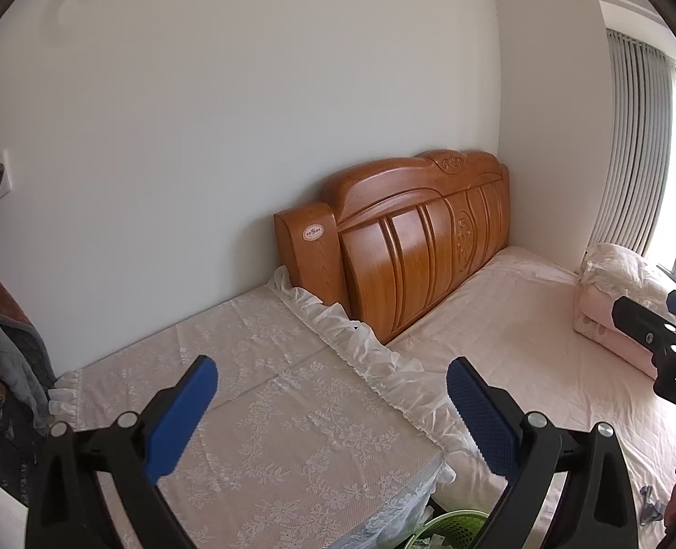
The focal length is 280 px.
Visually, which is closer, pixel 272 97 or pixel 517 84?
pixel 272 97

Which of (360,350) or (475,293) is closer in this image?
(360,350)

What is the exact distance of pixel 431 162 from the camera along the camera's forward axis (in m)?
0.93

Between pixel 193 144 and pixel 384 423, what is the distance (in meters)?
0.65

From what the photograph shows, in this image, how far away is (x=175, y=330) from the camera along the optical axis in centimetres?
59.3

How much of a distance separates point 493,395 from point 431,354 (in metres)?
0.88

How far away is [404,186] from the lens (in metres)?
0.85

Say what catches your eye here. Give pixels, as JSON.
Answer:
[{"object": "green mesh waste basket", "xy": [443, 544]}, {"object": "small grey scrap", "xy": [650, 510]}, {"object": "white lace cloth", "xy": [268, 422]}]

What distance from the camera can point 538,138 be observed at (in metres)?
1.21

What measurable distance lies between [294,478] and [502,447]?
14.18 inches

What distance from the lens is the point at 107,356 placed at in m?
0.51

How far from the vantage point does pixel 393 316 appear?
2.982ft

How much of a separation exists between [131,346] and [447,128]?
1.35 metres

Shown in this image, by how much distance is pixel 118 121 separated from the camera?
1.231ft

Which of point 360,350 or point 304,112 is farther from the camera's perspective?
point 304,112

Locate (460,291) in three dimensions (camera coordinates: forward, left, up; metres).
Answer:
(1.186, -0.546, -0.070)

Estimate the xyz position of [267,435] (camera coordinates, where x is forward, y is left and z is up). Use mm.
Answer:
(381, 108, -249)

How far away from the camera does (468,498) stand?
48.8cm
